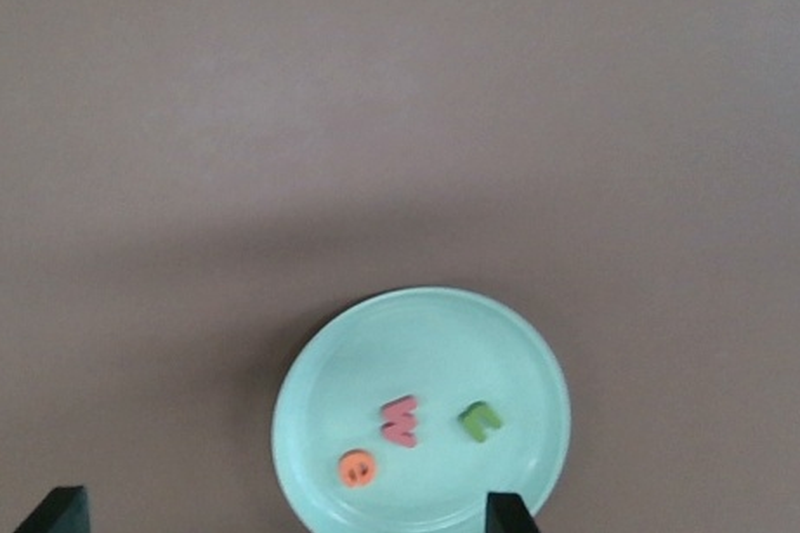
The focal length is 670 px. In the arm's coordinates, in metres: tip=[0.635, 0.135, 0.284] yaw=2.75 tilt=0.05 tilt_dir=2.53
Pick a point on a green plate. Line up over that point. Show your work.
Green plate: pixel (419, 344)
Where the gripper would land: (295, 294)
Offset right in the image ≈ 0.082 m
Offset up in the image ≈ -0.035 m
Image right, in the arm's axes = (cos(yaw), sin(yaw)) = (cos(2.75), sin(2.75)) = (-0.924, 0.382)
Image up, in the arm's axes = (-sin(yaw), cos(yaw)) = (-0.382, -0.924)
Move = offset right · image right + offset up · image up = 0.082 · (-0.924, 0.382) + (-0.035) · (-0.382, -0.924) = (-0.062, 0.064) m
New position = tip + move = (0.635, 0.135) + (-0.062, 0.064) = (0.573, 0.199) m
Length of the move = √((-0.062)² + 0.064²) = 0.089 m
Lined up to begin with (within 0.02 m)? 0.089 ≥ 0.02, so no
